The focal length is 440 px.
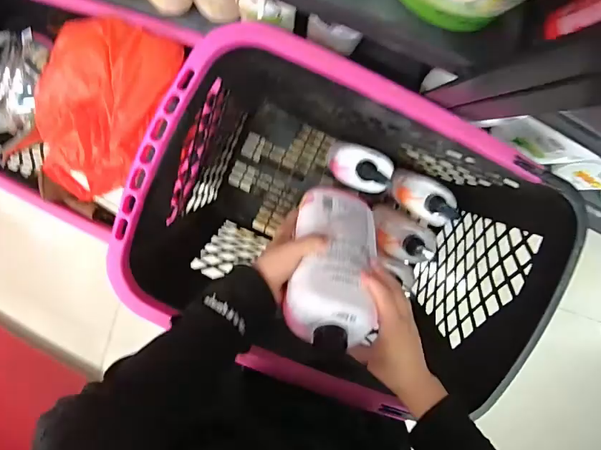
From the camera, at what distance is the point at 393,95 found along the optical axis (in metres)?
0.471

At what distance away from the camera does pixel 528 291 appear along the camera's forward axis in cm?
57.6

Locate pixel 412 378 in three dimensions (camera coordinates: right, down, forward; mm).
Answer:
(119, 165, 438)

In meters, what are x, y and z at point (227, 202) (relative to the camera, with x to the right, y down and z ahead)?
(-0.152, -0.046, 0.916)

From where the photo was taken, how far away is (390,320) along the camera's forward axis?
17.86 inches

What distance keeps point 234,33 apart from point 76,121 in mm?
293

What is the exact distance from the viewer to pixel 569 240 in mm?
524

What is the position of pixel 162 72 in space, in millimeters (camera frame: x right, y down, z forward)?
(-209, -229, 617)

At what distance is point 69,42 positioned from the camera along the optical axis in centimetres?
57.3

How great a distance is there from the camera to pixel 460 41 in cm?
33.1

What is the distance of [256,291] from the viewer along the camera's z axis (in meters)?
0.468

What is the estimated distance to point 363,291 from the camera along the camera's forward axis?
0.458 m

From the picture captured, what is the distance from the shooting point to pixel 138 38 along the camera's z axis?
0.603m
